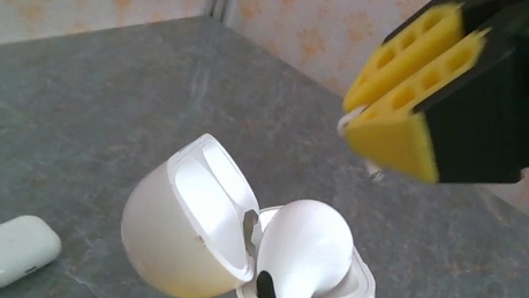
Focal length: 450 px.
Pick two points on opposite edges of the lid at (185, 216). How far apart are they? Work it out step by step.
Real size ≈ 2.0 cm
Opposite edges: (155, 170), (233, 288)
Size in the image = √((233 - 155)² + (288 - 170)²) = 141 px
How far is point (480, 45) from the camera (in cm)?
15.8
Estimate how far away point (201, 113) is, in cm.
56.1
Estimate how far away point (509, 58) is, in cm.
14.6
